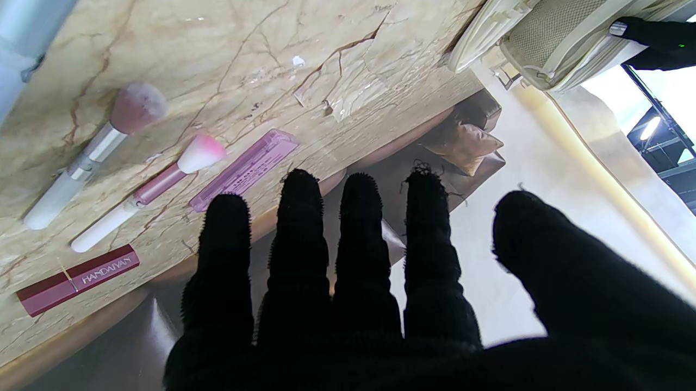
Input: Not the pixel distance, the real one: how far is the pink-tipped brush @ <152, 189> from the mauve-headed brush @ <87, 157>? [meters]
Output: 0.066 m.
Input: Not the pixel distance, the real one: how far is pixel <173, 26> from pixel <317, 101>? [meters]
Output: 0.158 m.
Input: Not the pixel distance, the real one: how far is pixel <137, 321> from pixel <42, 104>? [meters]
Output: 0.435 m.
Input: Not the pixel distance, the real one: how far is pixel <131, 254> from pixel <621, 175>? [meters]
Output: 1.241 m.
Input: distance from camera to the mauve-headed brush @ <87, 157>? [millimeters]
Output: 151 mm.
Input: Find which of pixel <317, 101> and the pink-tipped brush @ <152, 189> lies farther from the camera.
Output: Pixel <317, 101>.
